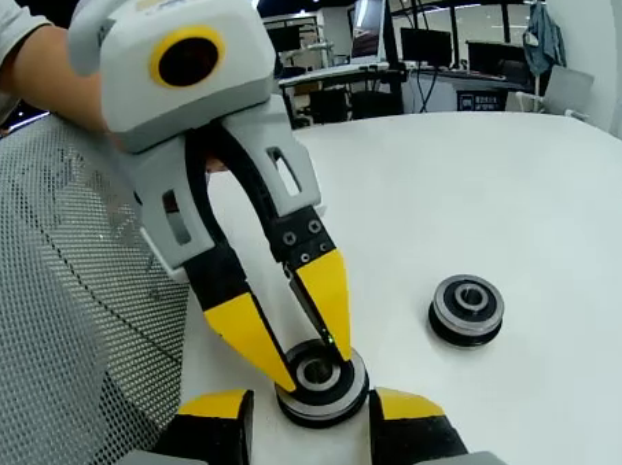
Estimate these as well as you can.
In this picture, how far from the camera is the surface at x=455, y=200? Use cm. 25.7 cm
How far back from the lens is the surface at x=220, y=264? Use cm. 10.9 cm
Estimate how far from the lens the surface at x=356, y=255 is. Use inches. 8.3 in
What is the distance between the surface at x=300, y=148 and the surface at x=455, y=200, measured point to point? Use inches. 7.7 in
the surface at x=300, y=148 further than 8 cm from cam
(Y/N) Y
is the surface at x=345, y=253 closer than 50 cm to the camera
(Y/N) Y
